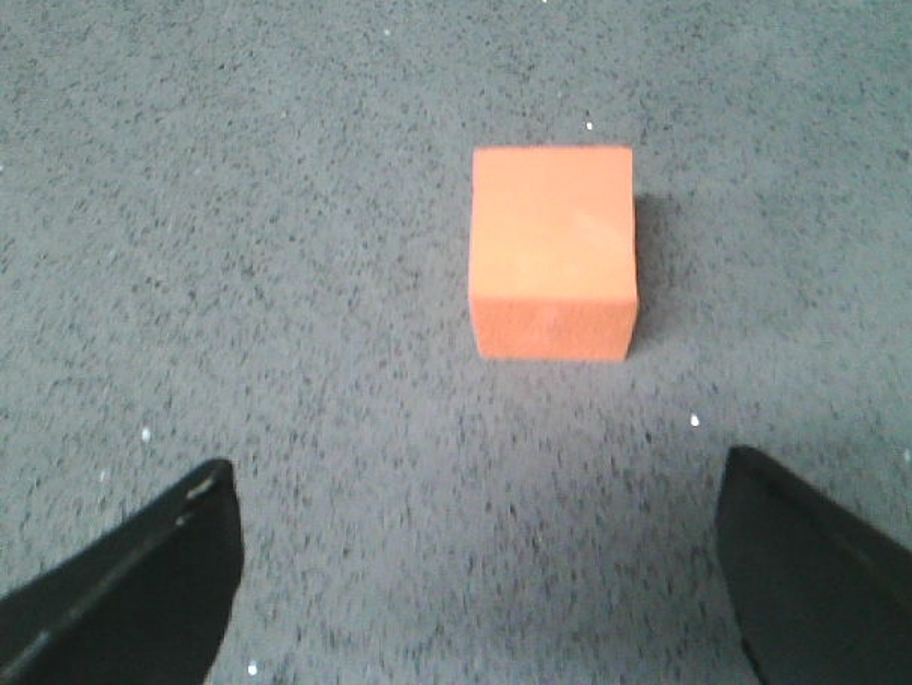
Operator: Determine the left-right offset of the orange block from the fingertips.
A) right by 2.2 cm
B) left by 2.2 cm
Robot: A
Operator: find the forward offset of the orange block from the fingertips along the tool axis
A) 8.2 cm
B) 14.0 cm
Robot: B
